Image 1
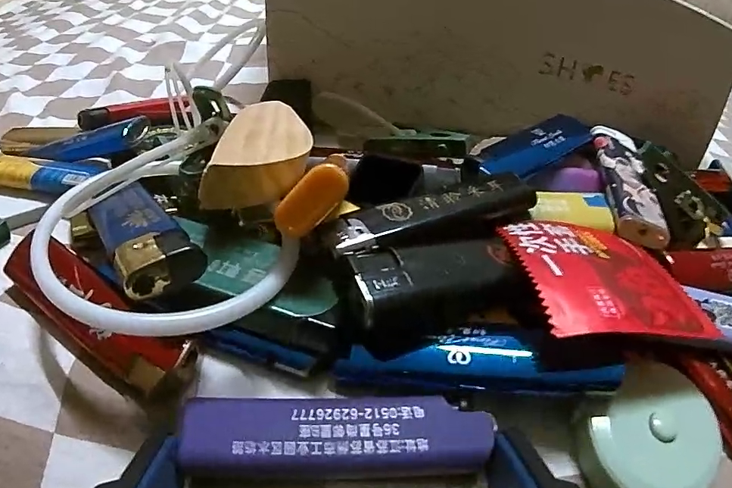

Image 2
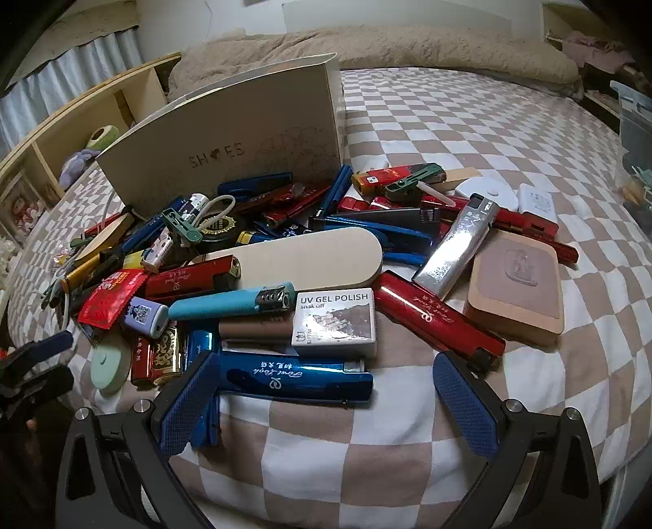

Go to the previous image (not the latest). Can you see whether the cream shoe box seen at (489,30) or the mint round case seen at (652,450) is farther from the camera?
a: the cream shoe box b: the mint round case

a: the cream shoe box

